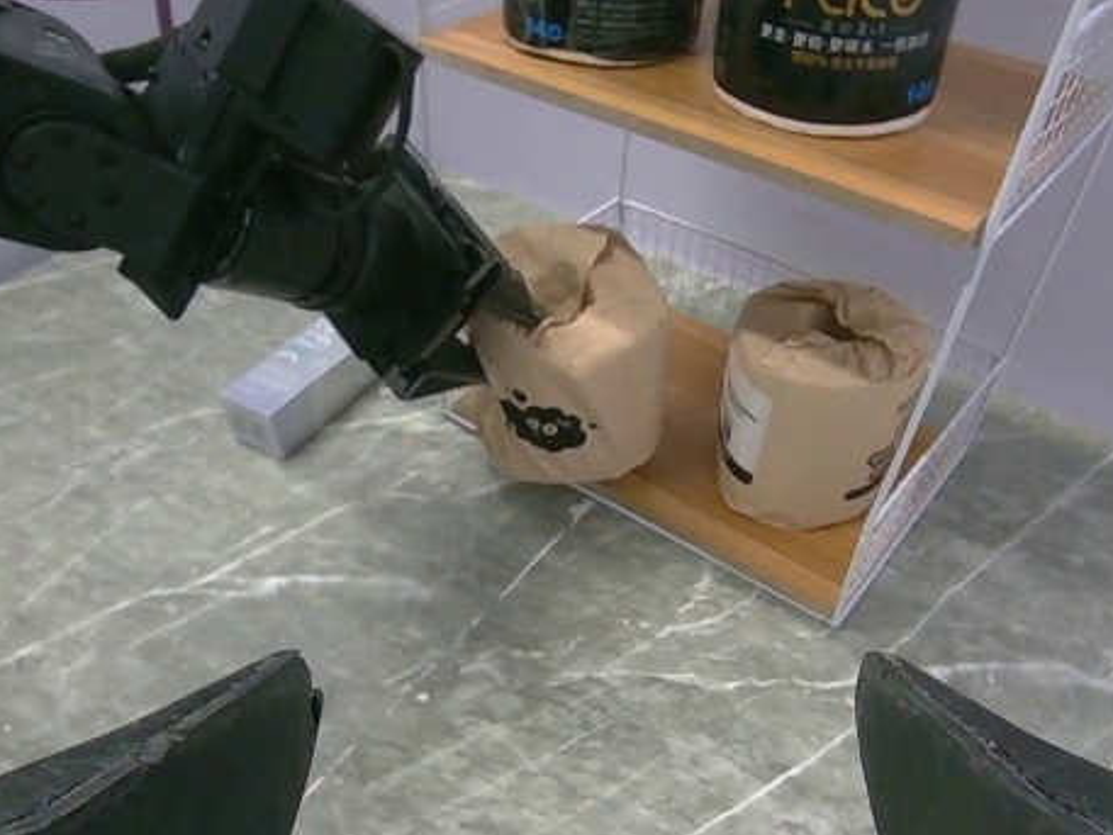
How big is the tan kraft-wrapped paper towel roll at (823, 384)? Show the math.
Actual size ≈ 14.2 cm
Edge pixels: (800, 526), (840, 284)
Size in pixels = √((840 - 800)² + (526 - 284)²) = 245 px
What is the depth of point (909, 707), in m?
0.122
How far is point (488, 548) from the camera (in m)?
0.578
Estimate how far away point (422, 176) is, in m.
0.446
